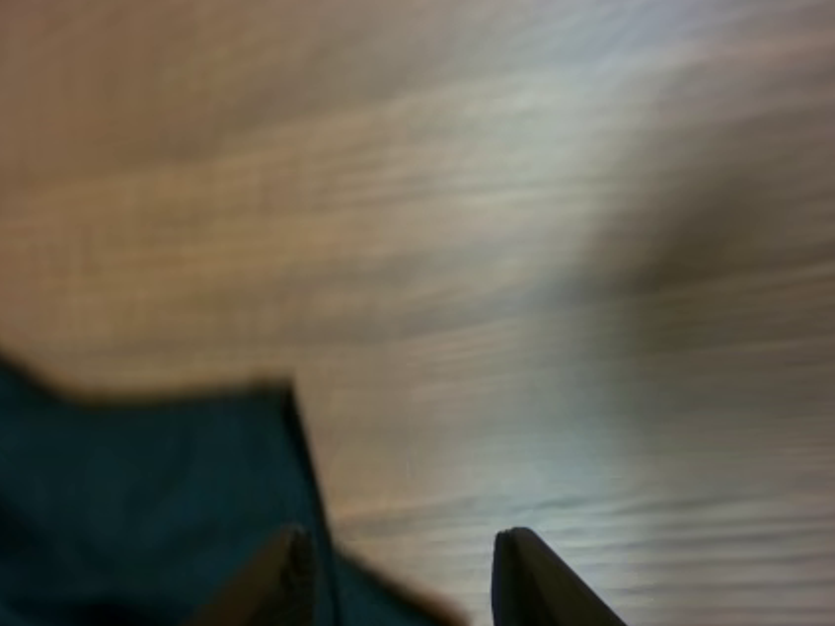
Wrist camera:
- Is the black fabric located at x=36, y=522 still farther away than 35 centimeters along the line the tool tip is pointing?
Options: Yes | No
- No
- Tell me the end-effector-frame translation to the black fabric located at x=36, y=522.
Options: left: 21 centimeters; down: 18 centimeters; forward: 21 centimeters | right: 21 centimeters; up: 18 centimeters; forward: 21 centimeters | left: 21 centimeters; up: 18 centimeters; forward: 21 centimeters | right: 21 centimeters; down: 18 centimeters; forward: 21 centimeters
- left: 21 centimeters; down: 18 centimeters; forward: 21 centimeters
